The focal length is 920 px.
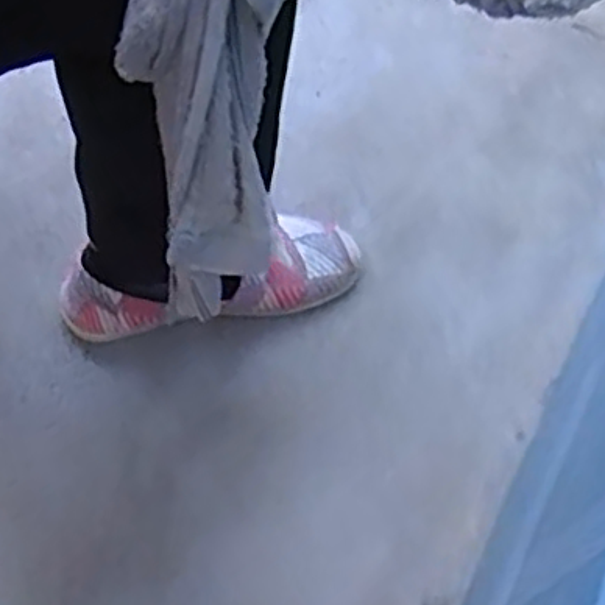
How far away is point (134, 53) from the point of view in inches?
13.81

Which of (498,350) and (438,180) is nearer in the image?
(498,350)

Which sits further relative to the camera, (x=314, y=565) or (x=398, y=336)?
(x=398, y=336)

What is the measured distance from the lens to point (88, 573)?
64.7cm

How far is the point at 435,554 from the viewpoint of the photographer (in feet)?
2.202

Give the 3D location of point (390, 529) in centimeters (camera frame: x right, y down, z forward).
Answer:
(6.2, 16.3, 67.8)

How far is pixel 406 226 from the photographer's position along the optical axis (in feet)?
2.623

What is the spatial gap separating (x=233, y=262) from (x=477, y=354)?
36.0cm

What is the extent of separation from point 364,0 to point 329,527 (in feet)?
1.694

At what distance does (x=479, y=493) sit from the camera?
0.700m

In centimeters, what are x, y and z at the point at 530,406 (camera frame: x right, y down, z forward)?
(17.1, 7.9, 72.6)

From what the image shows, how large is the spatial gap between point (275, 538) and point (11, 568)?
0.190 metres

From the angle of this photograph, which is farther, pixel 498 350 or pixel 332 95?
pixel 332 95

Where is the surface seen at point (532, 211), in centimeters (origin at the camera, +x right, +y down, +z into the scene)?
(19.4, -7.8, 81.6)

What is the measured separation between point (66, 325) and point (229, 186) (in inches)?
14.71

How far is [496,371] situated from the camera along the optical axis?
2.435 feet

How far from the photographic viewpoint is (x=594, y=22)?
906 millimetres

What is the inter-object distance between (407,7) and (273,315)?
35.8 centimetres

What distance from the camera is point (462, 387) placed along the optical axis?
0.738 metres

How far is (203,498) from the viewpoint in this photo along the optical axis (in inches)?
26.56

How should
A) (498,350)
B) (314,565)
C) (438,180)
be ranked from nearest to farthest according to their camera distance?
1. (314,565)
2. (498,350)
3. (438,180)

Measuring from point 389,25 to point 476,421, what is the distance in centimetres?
40.1

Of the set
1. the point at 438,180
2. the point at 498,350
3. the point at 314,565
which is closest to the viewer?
the point at 314,565
